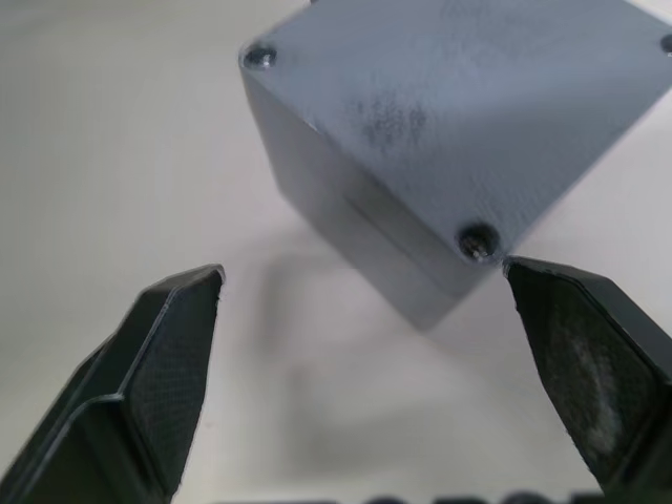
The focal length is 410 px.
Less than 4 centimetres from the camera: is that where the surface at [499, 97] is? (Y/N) N.
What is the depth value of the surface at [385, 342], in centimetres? 11.9
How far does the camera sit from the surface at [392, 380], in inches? 4.5
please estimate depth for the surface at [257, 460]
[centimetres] 10.4
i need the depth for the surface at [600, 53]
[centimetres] 8.8
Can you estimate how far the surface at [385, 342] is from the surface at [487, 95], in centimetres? 7.0
